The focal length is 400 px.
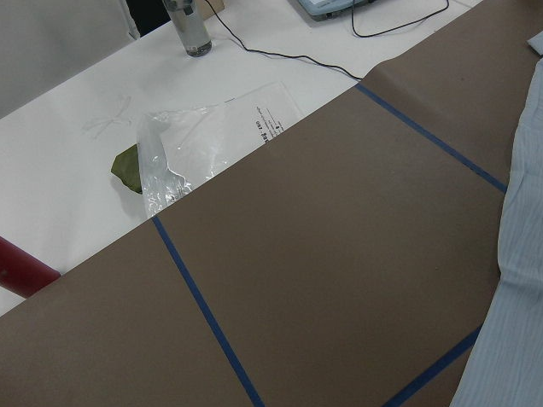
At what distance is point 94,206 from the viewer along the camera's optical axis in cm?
79.9

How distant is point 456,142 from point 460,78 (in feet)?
0.441

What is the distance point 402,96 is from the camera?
0.637 meters

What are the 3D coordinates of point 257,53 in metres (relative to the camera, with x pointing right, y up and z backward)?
(-0.034, 0.363, -0.961)

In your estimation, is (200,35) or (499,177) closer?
(499,177)

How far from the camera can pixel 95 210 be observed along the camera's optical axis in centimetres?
79.3

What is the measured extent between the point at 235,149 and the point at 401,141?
334 mm

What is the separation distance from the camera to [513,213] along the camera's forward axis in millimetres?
487

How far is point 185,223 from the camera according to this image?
0.595 meters

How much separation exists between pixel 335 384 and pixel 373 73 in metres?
0.496

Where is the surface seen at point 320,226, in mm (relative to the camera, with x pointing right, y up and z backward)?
(67, -31, -542)

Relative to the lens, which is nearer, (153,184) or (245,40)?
(153,184)

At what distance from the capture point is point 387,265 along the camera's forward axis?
491 millimetres

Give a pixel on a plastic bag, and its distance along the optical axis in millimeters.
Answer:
(169, 161), 770 millimeters

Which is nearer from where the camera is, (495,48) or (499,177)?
(499,177)

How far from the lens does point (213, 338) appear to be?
1.605ft

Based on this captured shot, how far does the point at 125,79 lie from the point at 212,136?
1.227 feet

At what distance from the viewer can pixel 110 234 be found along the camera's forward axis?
750mm

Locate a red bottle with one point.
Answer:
(20, 268)
